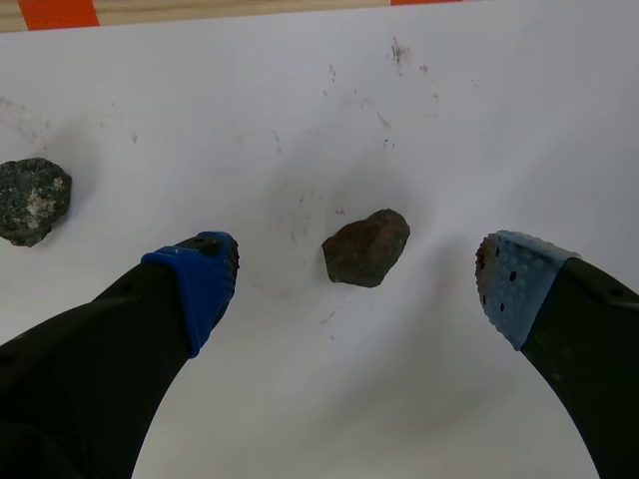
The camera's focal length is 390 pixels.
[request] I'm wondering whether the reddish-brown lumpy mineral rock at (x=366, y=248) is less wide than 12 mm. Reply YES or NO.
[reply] NO
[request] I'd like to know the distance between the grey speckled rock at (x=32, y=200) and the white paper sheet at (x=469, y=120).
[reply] around 130 mm
